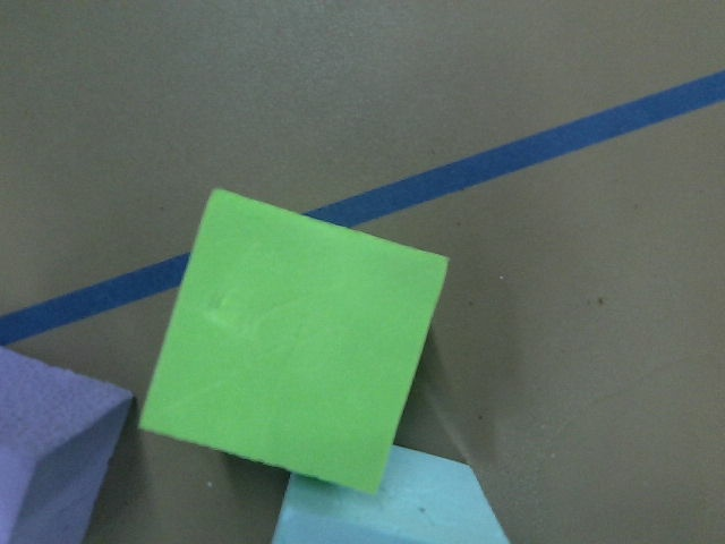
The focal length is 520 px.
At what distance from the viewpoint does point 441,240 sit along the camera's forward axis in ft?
0.600

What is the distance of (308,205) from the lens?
0.595 feet

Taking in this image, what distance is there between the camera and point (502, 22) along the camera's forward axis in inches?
7.06

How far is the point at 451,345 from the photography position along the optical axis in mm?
185

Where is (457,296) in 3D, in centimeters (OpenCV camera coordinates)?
(3.3, 0.9, 18.4)

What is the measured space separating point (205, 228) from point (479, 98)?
109 mm

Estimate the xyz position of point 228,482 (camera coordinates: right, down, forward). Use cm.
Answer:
(-4.8, 7.5, 18.5)

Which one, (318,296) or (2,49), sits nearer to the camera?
(318,296)

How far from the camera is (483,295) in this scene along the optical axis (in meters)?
0.184

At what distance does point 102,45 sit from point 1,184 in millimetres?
59

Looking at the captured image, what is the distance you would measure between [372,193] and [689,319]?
0.399 feet

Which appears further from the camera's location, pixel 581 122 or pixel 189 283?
pixel 581 122

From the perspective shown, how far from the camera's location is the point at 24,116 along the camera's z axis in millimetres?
178

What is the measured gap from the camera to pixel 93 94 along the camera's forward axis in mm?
178

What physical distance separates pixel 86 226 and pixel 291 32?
0.097 meters

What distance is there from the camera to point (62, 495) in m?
0.148

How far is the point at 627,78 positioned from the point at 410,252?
117 millimetres

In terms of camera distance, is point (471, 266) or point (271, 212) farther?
point (471, 266)

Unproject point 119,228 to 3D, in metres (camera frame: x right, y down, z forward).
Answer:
(-0.084, -0.014, 0.180)

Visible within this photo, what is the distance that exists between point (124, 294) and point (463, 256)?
11.9 cm

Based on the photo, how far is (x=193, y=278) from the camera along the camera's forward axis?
122mm
